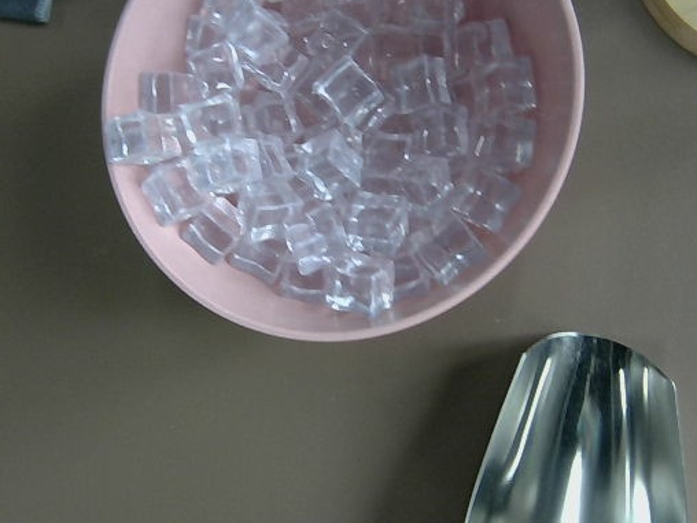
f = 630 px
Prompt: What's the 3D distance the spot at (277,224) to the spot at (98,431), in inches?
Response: 7.8 in.

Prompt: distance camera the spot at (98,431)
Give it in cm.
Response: 39.3 cm.

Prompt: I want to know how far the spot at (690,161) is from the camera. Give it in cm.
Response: 31.6 cm.

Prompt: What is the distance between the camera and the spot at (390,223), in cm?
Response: 28.7 cm.

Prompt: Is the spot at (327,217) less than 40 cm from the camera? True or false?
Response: True.

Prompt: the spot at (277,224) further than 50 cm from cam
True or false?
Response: False.

